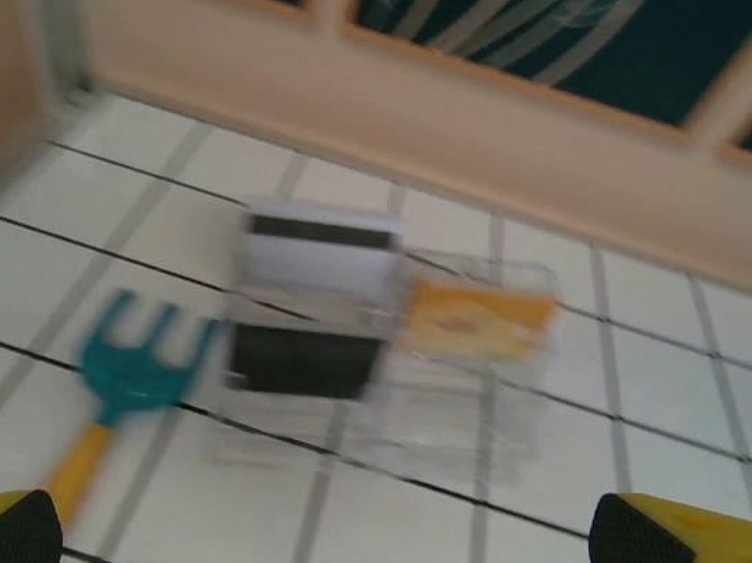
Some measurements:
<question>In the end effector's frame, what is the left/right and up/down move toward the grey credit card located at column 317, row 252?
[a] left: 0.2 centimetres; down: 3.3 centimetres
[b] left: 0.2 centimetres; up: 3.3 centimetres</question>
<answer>a</answer>
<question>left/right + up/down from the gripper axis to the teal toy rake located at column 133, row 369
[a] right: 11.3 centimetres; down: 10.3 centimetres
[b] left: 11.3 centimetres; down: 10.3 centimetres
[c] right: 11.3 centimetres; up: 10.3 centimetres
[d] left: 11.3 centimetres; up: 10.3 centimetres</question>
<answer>b</answer>
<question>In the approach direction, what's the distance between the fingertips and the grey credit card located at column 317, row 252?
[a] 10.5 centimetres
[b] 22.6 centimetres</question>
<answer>b</answer>
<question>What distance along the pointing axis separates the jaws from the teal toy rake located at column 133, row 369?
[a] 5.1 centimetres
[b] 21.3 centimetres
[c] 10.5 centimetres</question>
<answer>b</answer>
